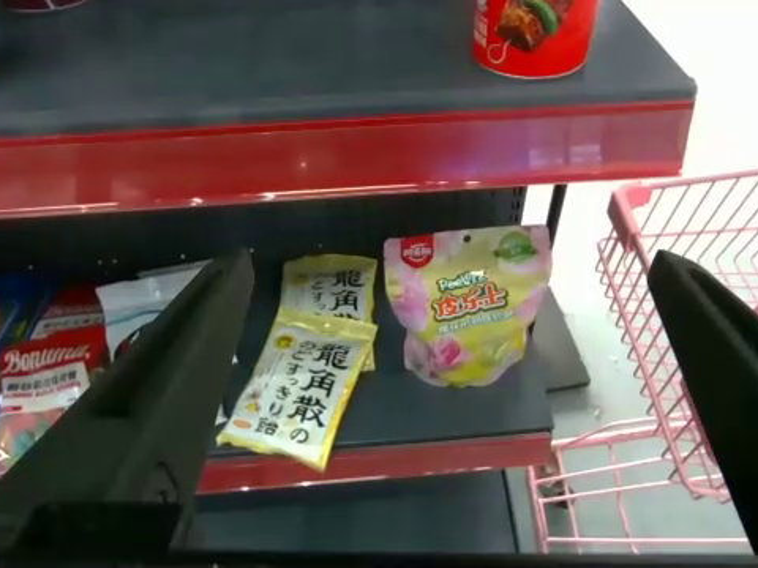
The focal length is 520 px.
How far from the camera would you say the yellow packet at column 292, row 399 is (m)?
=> 0.595 m, roughly.
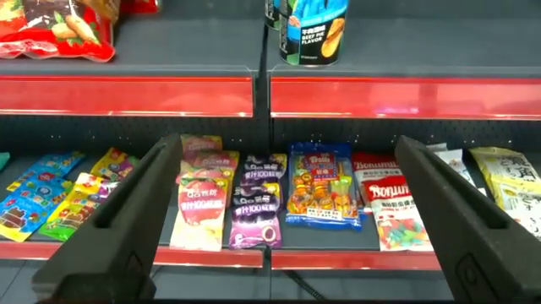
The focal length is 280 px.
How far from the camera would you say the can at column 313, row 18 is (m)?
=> 0.248 m, roughly.
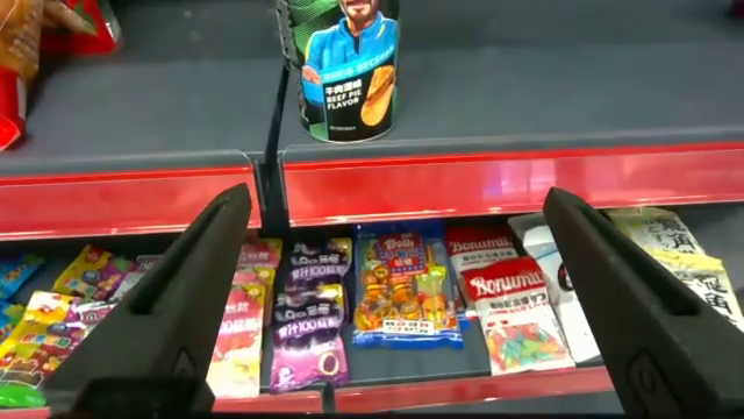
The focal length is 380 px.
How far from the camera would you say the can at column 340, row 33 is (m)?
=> 0.196 m, roughly.
